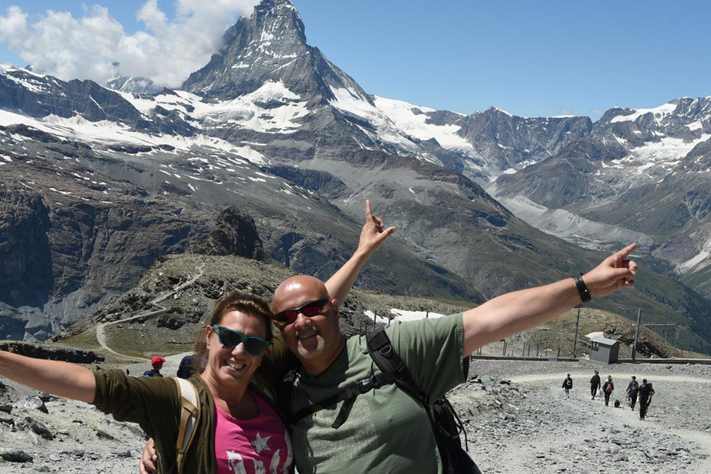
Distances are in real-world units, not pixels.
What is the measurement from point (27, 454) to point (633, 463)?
61.5 feet

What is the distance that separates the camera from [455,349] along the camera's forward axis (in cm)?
561

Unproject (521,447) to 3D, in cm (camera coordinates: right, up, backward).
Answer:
(603, -769, -2770)

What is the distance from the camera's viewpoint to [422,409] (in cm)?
561

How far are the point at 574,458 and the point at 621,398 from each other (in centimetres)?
2496

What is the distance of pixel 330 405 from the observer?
5637 mm

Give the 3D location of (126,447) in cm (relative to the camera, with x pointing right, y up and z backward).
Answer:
(-724, -668, -2324)

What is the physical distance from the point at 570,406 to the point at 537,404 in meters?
2.07

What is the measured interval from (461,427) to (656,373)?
201 ft

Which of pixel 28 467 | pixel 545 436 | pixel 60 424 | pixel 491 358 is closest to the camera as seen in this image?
pixel 28 467

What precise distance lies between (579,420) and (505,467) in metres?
14.4

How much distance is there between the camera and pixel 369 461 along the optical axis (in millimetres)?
5500

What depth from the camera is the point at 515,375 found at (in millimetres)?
58991

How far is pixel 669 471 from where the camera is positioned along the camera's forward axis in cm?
2428

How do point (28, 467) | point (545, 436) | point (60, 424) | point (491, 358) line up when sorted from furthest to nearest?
point (491, 358)
point (545, 436)
point (60, 424)
point (28, 467)

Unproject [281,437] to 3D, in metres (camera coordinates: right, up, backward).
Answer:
(-0.55, -1.48, -5.48)

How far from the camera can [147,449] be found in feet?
18.6

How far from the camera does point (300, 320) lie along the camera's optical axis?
18.8 feet

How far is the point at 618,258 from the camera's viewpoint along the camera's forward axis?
5.60 metres

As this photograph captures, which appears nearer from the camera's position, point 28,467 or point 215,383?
point 215,383

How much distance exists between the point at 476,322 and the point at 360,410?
1070 millimetres

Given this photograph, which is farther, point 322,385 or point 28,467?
point 28,467

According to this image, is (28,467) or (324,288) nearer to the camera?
(324,288)
